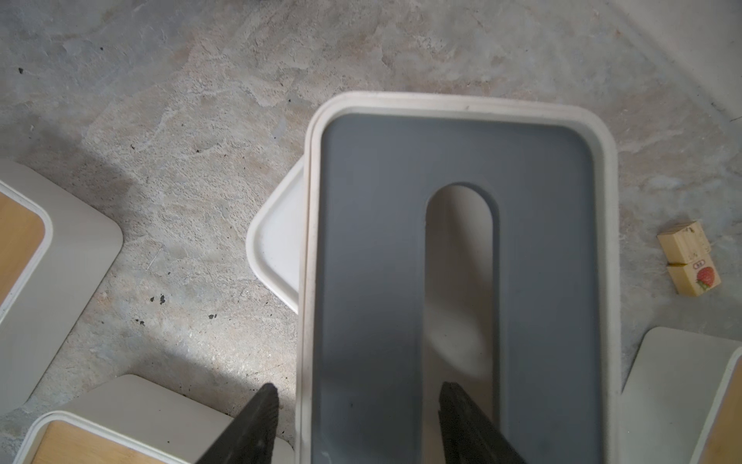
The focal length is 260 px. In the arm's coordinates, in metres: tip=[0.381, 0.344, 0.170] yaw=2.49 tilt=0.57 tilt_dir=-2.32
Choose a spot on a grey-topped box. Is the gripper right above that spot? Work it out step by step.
Grey-topped box: pixel (369, 241)
Going straight down, the gripper lands at: (359, 387)
Error right in the image ~ 0.004 m
Error up in the image ~ 0.053 m
Image right, in the arm's axes = (cos(yaw), sin(yaw)) = (cos(2.49), sin(2.49)) = (-0.795, 0.606)
Image up, in the arm's axes = (-sin(yaw), cos(yaw)) = (-0.606, -0.795)
Move = error right * image right + error up * image up = 0.004 * (-0.795, 0.606) + 0.053 * (-0.606, -0.795) = (-0.035, -0.040) m
New position = tip + move = (0.381, 0.344) + (-0.035, -0.040) = (0.346, 0.304) m
Length of the move = sqrt((-0.035)**2 + (-0.040)**2) = 0.053 m
Lined up (within 0.02 m)? 0.053 >= 0.02, so no
